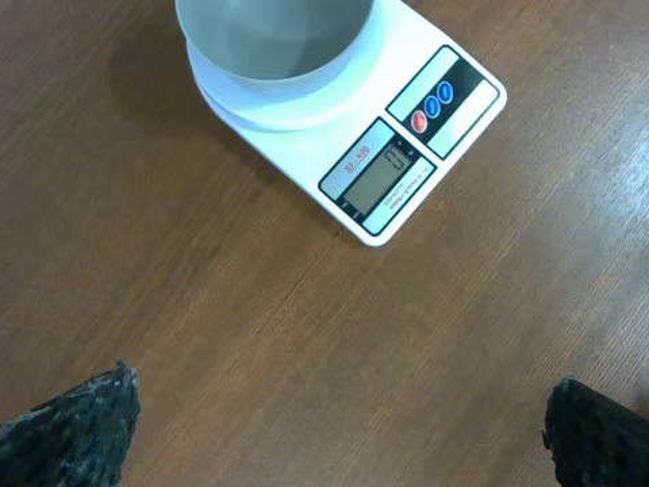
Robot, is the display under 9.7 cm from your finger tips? no
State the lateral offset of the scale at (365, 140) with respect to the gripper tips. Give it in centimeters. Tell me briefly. Around 1.1 cm to the right.
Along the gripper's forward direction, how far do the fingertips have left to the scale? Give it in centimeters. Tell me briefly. 23.8 cm along the approach axis.
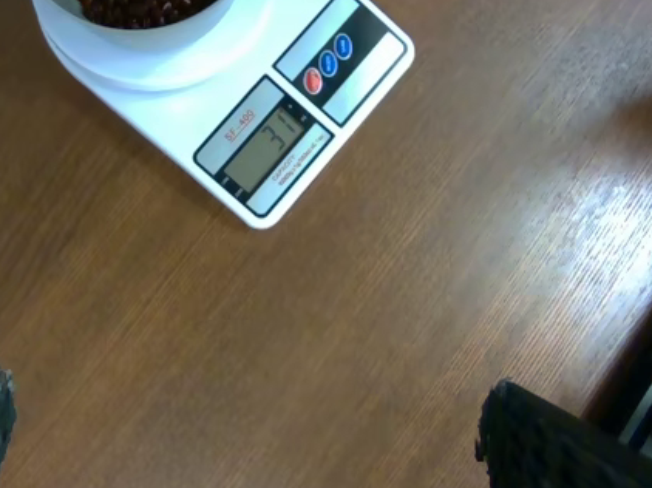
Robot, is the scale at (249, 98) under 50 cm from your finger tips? yes
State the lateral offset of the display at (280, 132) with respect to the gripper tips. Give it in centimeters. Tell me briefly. Around 1.5 cm to the right.
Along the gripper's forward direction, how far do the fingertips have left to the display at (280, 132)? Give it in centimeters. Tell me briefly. 22.2 cm along the approach axis.
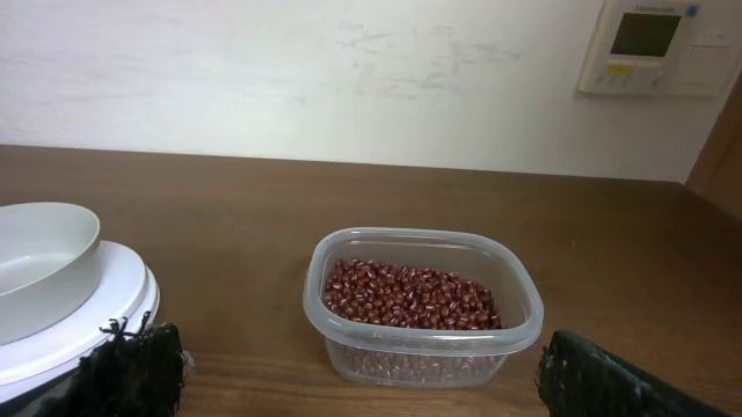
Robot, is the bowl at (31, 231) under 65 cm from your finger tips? yes
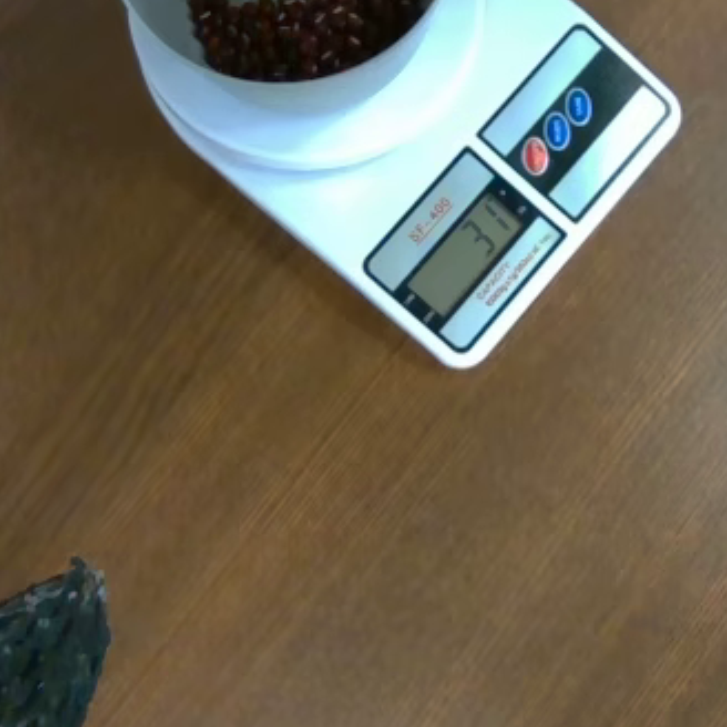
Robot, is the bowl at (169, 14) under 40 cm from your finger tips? yes
